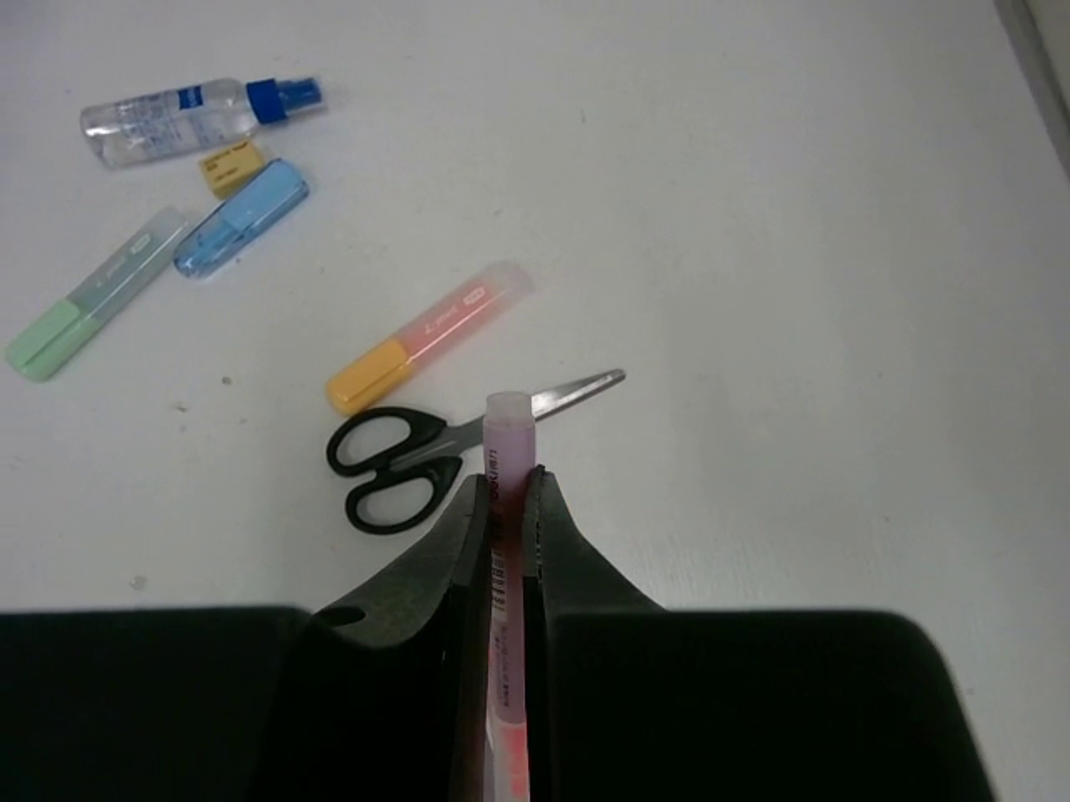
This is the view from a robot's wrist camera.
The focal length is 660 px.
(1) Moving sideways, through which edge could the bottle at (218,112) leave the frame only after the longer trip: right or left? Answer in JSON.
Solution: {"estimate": "right"}
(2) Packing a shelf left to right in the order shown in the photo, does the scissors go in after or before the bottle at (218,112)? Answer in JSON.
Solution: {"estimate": "after"}
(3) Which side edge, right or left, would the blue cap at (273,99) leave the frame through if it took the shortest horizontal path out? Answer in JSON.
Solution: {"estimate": "left"}
